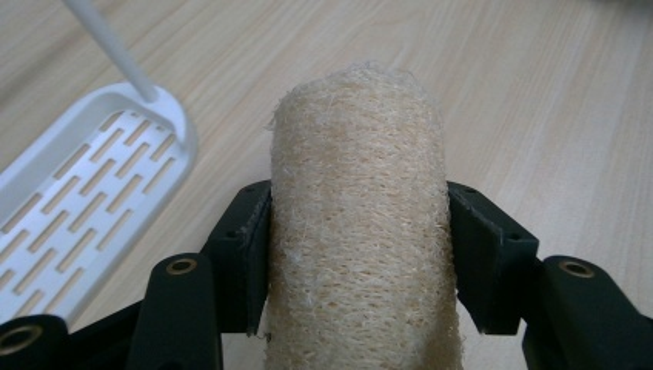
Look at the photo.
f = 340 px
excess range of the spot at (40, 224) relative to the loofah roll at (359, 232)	97 millimetres
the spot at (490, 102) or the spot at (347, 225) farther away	the spot at (490, 102)
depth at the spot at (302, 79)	192 millimetres
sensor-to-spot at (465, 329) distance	141 millimetres
